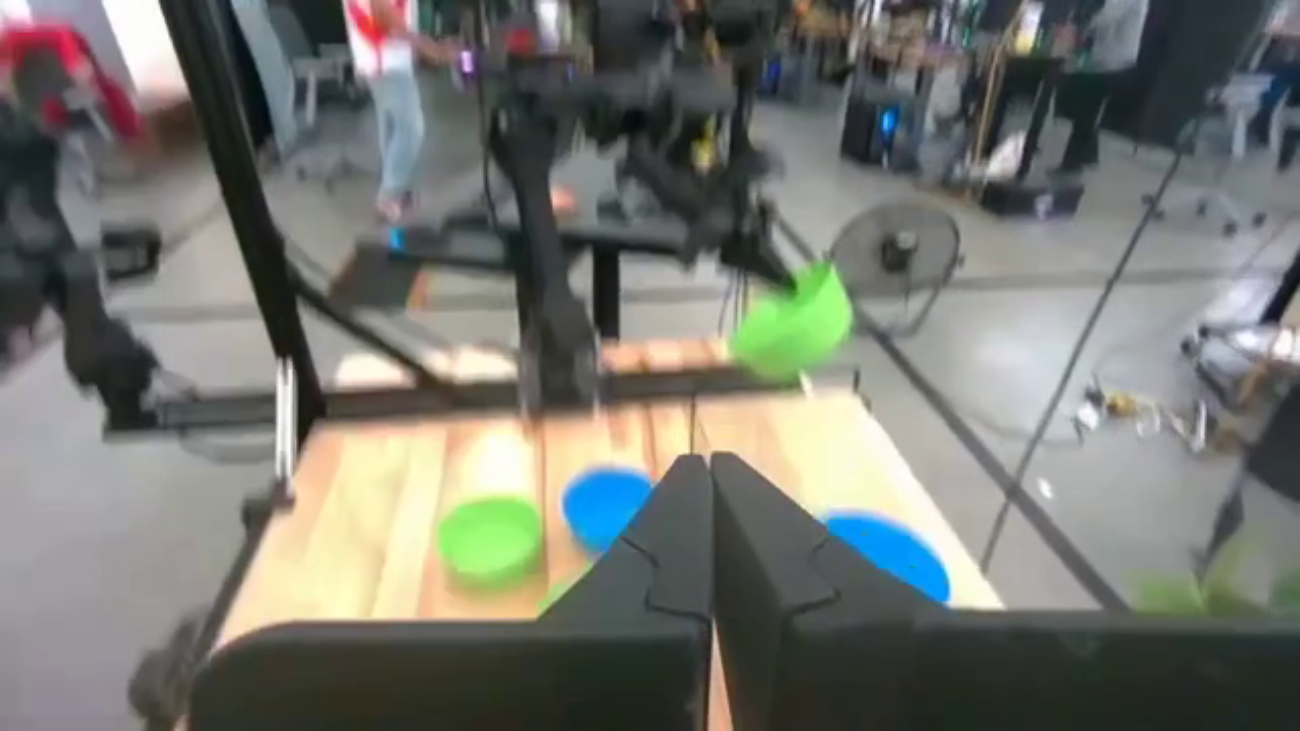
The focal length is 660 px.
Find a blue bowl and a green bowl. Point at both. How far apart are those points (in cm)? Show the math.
Blue bowl: at (886, 545), depth ≈ 54.0 cm
Green bowl: at (797, 325), depth ≈ 52.6 cm
Gap across the image ≈ 19.5 cm
Depth gap = 54.0 − 52.6 = 1.4 cm
Total distance = √(gap across the image² + depth gap²) = √(19.5² + 1.4²) = 19.6 cm
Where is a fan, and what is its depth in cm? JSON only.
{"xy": [896, 252], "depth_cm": 288.7}
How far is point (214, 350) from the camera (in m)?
2.696
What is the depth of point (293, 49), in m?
4.350
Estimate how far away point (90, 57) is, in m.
4.176
